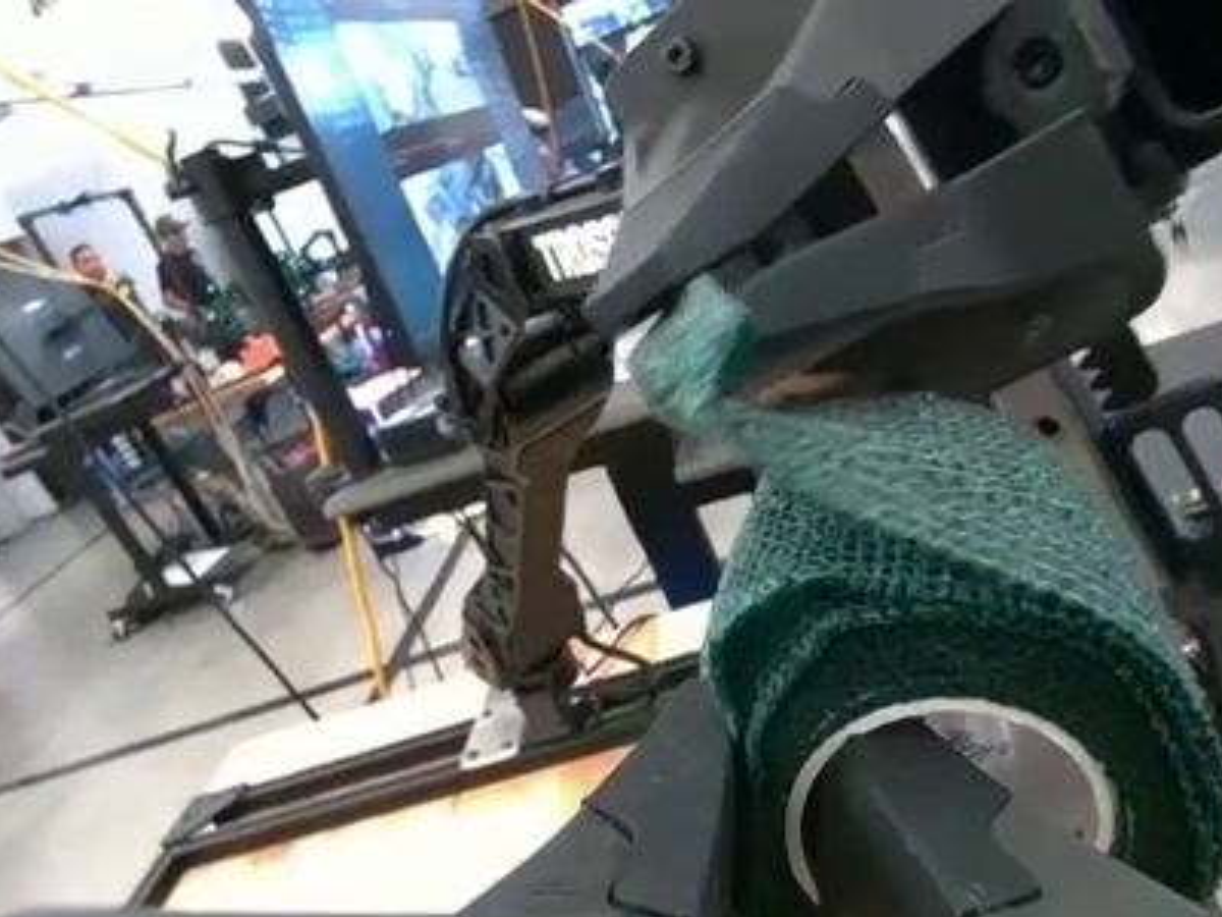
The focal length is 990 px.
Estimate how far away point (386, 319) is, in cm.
97.7
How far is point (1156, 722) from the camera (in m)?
0.086
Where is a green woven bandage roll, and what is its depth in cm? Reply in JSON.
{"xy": [927, 582], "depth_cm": 8.7}
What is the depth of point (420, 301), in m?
1.010
